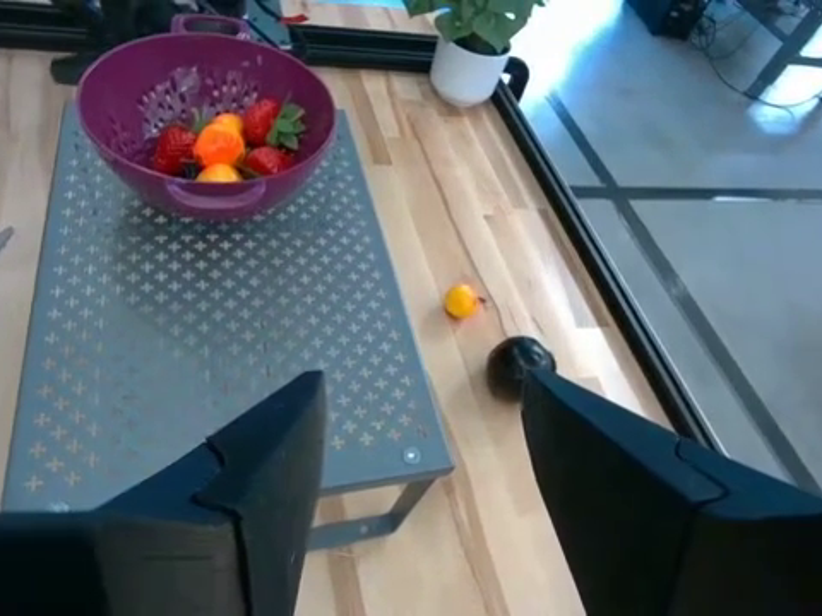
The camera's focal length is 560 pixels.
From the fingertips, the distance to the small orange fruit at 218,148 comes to 29.4 centimetres.
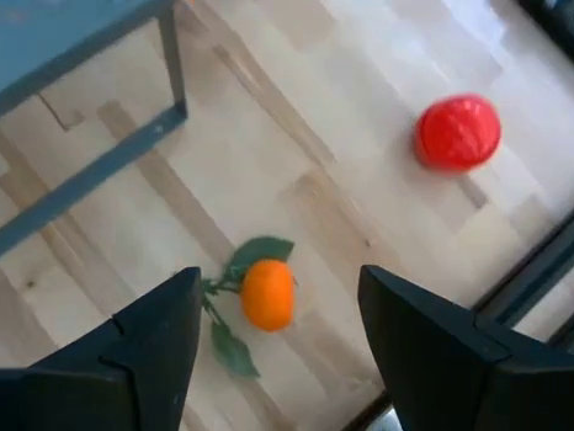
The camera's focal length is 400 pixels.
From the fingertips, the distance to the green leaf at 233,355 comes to 17.7 centimetres.
